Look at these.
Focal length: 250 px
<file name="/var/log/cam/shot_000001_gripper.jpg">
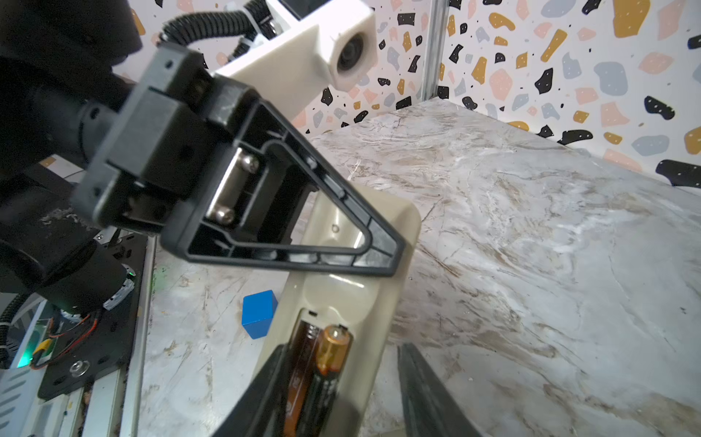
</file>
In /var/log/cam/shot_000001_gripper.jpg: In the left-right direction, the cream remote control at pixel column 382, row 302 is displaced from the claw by 1.7 cm to the right.
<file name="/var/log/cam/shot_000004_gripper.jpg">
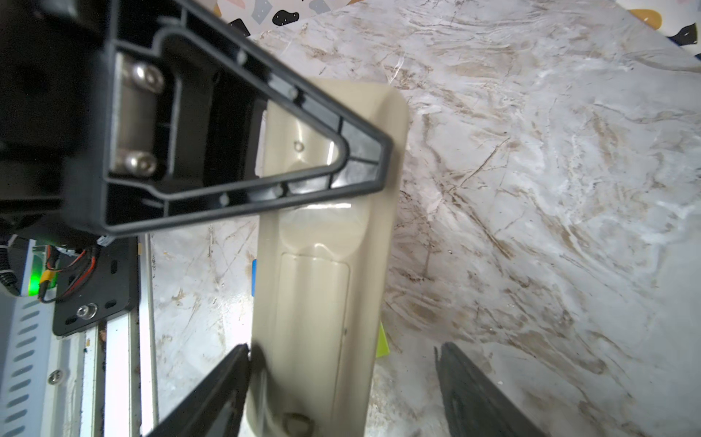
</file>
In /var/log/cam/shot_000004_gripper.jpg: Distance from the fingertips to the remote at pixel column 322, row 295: 3.0 cm.
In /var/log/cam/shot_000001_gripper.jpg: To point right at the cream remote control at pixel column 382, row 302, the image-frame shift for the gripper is up.
